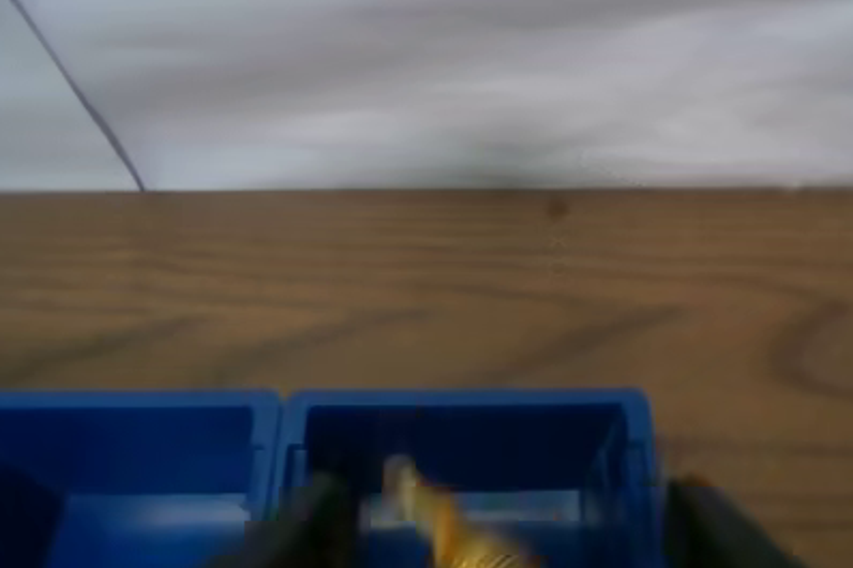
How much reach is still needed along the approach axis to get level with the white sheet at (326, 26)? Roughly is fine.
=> 16 cm.
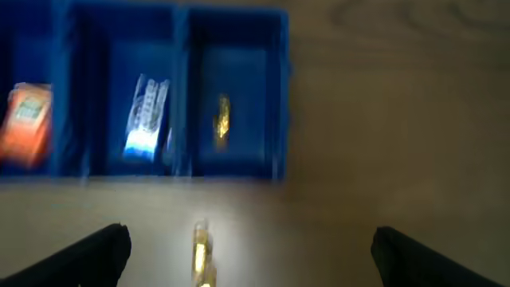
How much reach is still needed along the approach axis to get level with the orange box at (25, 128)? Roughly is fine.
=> 14 cm.
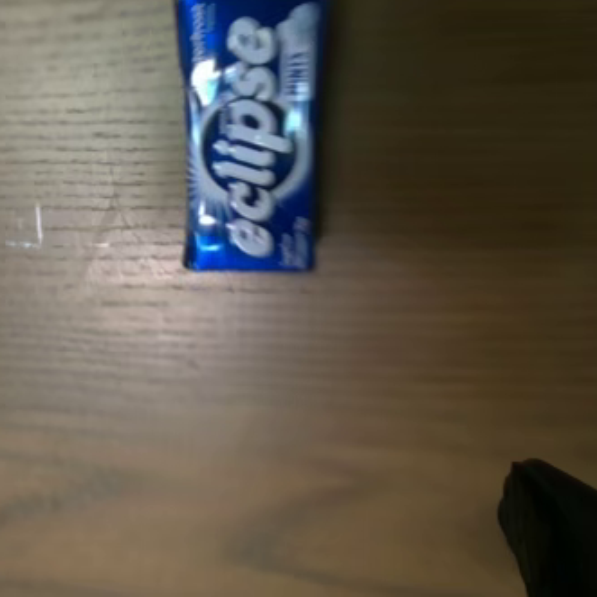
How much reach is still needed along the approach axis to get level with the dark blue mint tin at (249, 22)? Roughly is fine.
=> 9 cm.
